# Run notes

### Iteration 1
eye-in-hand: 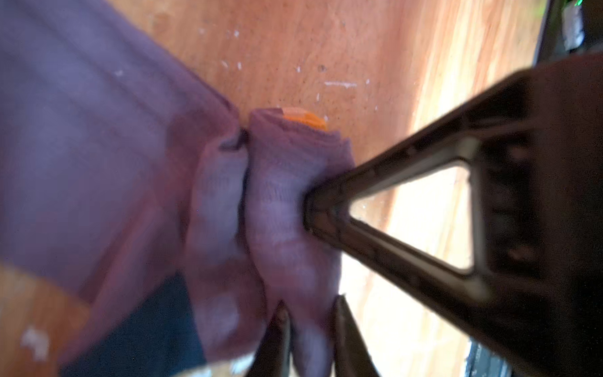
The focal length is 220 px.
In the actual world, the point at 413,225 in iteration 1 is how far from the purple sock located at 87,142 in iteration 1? 172 mm

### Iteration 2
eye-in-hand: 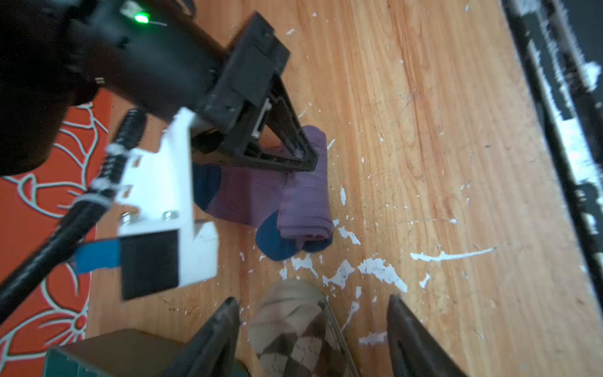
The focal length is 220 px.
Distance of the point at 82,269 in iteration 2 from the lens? 109 mm
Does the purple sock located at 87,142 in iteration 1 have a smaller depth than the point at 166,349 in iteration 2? yes
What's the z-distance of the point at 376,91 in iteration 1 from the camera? 129 mm
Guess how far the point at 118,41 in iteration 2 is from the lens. 104 mm
